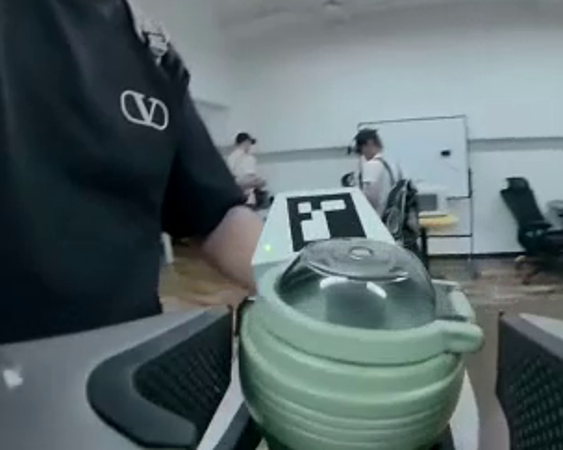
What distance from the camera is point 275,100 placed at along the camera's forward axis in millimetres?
3559

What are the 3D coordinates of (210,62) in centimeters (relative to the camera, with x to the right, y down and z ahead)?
(-106.4, -213.8, 348.6)

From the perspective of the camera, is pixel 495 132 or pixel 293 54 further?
pixel 293 54

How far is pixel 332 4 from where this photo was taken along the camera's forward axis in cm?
233.7

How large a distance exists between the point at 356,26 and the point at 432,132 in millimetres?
1648

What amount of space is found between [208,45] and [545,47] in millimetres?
4289

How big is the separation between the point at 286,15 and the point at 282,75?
32.08 inches

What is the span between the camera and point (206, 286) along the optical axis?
139.71 inches

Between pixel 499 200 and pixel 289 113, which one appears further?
pixel 289 113

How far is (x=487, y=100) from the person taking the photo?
2.303 m

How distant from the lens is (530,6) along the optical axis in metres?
1.729

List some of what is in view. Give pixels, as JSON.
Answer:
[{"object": "lid", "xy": [349, 284]}]

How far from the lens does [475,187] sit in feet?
8.661

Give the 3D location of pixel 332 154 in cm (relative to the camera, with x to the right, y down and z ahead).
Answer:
(60.6, -86.5, 332.8)

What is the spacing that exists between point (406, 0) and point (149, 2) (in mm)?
3003

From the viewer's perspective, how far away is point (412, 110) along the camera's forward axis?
2.753m

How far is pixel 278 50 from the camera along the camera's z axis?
3376 millimetres

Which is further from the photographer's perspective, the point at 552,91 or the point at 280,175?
the point at 280,175
